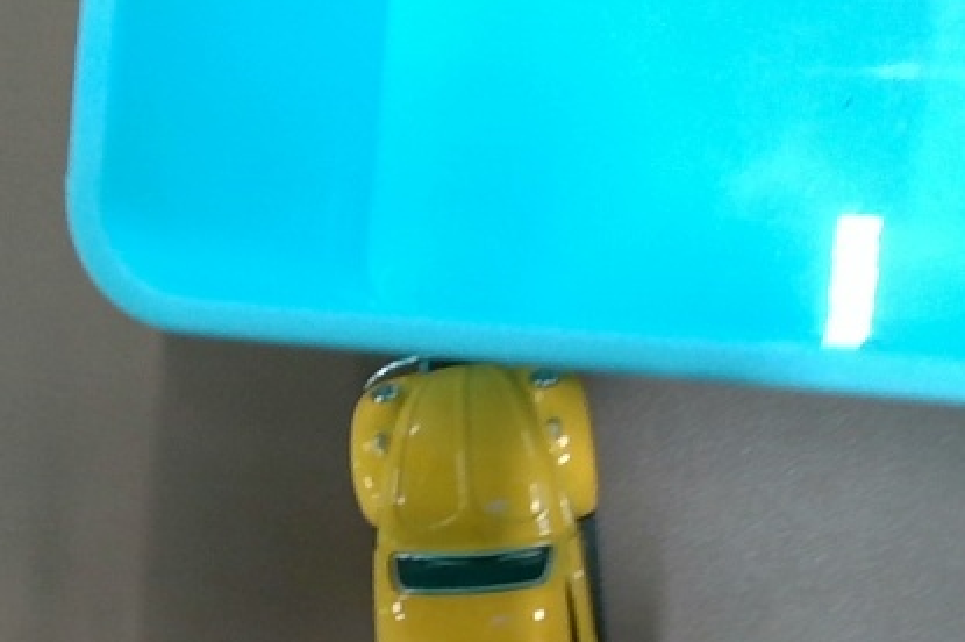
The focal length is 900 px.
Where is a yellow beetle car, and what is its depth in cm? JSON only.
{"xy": [473, 457], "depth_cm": 16.3}
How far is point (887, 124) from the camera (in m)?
0.168
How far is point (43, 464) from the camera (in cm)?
21.0
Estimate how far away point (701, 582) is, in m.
0.184
